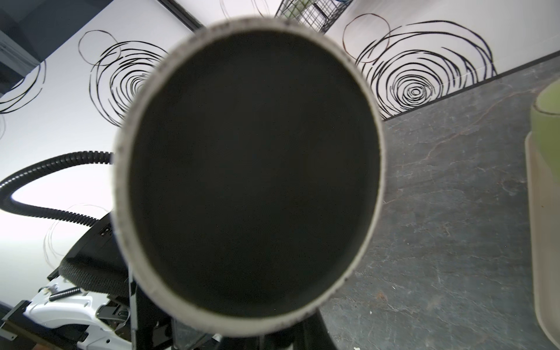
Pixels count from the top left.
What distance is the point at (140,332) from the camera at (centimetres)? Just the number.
12.6
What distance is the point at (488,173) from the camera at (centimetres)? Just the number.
29.1
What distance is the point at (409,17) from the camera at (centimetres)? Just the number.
42.0
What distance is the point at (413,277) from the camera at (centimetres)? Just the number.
29.5
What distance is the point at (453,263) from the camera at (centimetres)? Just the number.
26.5
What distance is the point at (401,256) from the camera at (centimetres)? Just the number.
32.7
